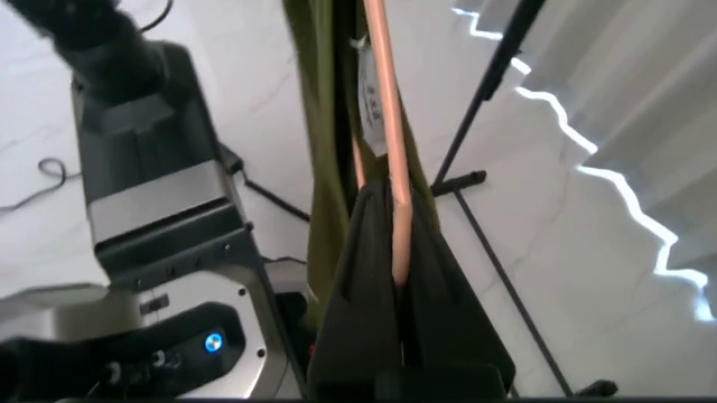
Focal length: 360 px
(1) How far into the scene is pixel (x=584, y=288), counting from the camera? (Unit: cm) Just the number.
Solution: 111
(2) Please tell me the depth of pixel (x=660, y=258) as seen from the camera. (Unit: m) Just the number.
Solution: 1.16
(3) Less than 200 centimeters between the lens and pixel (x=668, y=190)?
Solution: Yes.
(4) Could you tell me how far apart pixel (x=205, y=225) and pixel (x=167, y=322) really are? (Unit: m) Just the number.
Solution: 0.10
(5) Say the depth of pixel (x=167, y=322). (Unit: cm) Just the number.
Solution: 34
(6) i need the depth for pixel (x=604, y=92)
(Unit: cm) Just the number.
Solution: 123
